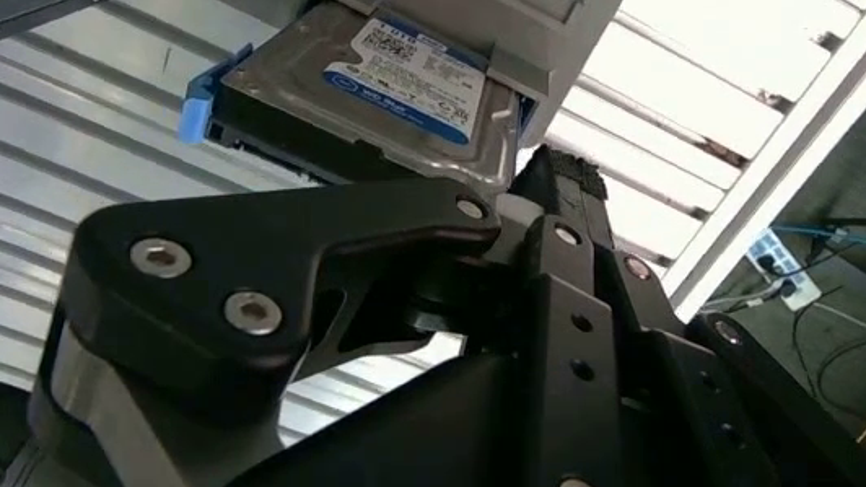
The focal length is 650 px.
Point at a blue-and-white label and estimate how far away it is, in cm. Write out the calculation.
Position in the image: (411, 74)
Opposite edges: (353, 47), (477, 107)
Size in the image = √((477 − 353)² + (107 − 47)²) = 138 px
Physical size ≈ 5.7 cm
Distance from the camera = focal length × physical size ÷ size in the image = 650 × 5.7 ÷ 138 = 26.8 cm
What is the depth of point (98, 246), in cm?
7.0
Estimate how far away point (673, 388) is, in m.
0.091
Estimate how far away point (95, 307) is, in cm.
6.7
